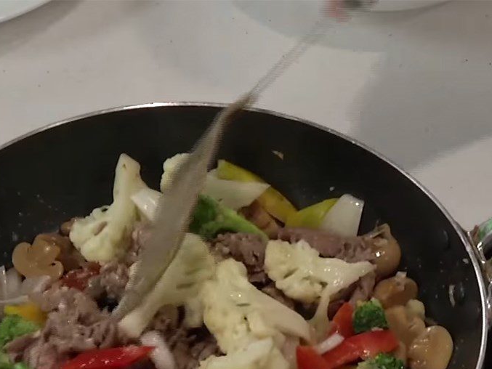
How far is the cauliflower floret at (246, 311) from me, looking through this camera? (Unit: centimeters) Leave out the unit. 55.9
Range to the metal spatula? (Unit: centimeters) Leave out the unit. 55.5
